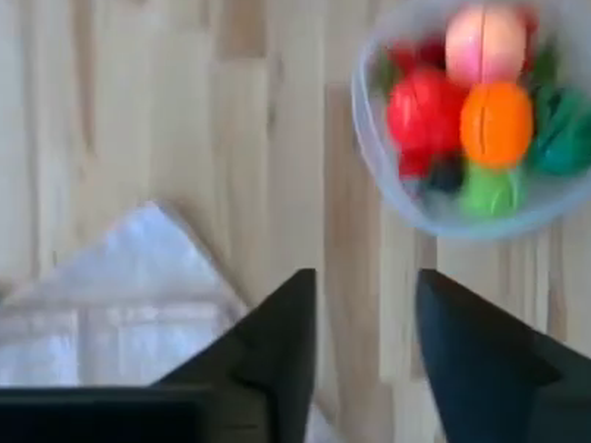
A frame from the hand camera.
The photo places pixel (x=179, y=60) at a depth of 37.2 centimeters.
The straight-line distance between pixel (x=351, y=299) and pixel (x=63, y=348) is 22.4 centimeters.
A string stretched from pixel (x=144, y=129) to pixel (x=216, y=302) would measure 14.5 centimeters.
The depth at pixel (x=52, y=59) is 38.0 centimeters.
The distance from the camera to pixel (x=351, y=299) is 37.3 centimeters.
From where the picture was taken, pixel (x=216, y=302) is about 37.2 centimeters away.
